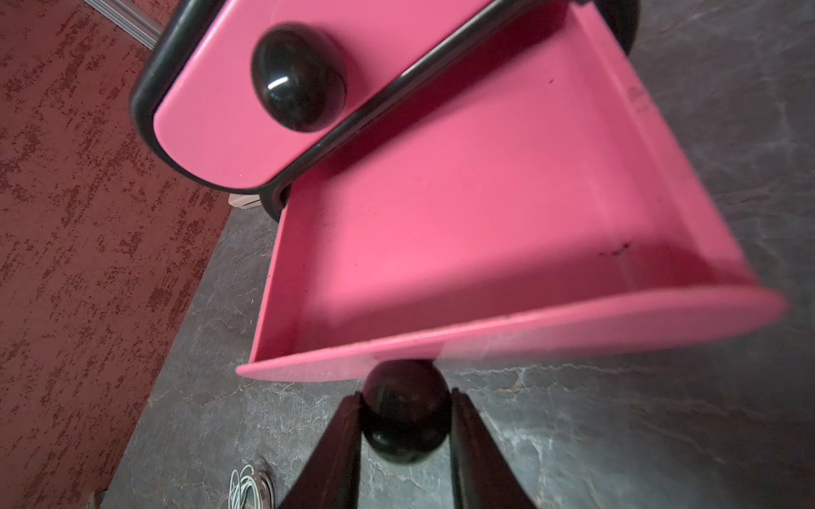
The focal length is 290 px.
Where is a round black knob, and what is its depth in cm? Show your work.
Position in the image: (298, 71)
Endpoints: (253, 83), (344, 72)
Size in pixels = √((344 - 253)² + (83 - 72)²) = 92 px
Actual size ≈ 2.9 cm
Distance from the camera = focal length × actual size / size in pixels = 290 × 2.9 / 92 = 9.1 cm
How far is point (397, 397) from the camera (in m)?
0.084
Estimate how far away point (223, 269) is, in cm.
49.3
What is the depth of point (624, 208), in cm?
8.9
